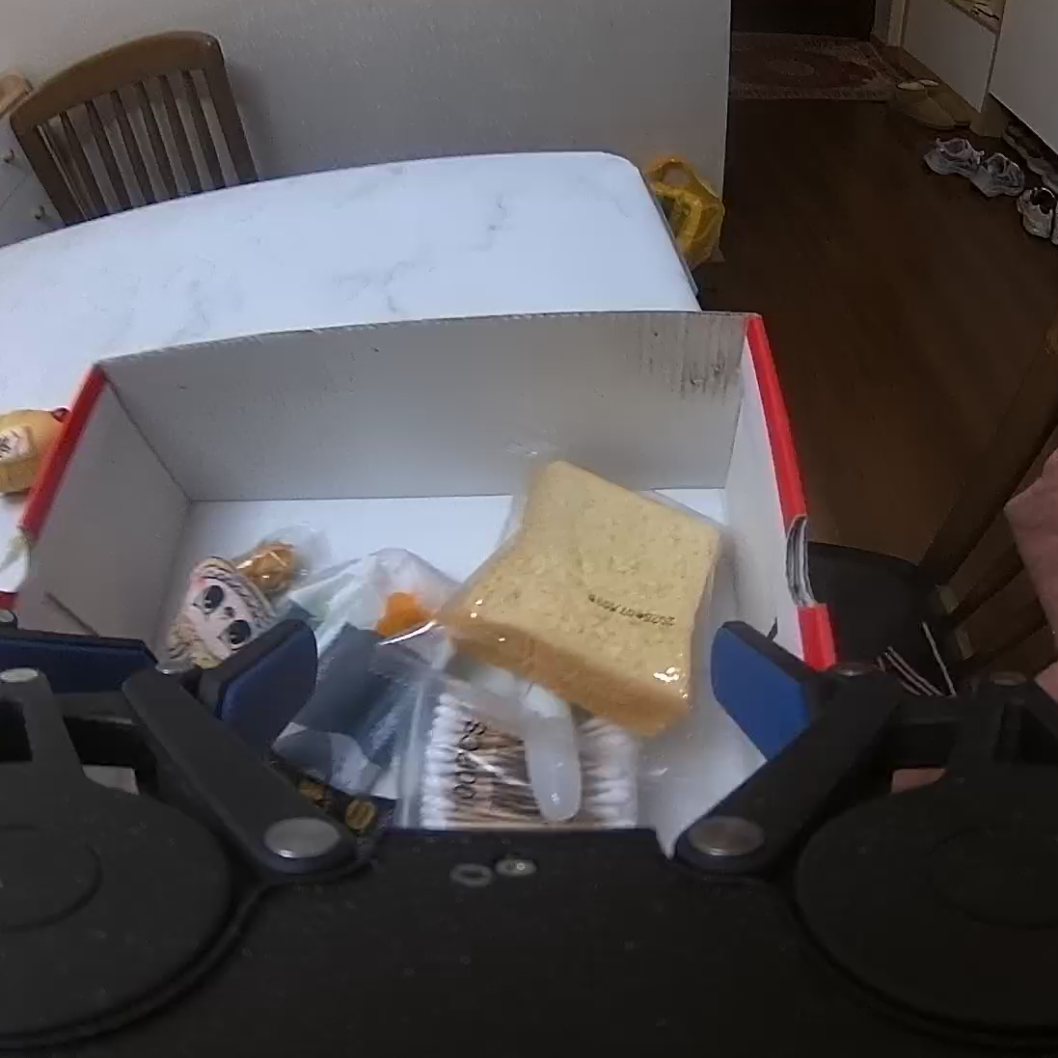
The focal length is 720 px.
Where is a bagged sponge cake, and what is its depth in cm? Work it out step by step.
Location: (588, 603)
Opposite edges: (501, 547), (692, 636)
Span in the image = √((692 − 501)² + (636 − 547)²) = 211 px
Actual span ≈ 6.9 cm
Depth = focal length × actual span ÷ span in the image = 720 × 6.9 ÷ 211 = 23.5 cm
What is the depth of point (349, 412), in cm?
28.8
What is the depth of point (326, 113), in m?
1.103
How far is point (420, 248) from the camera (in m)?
0.456
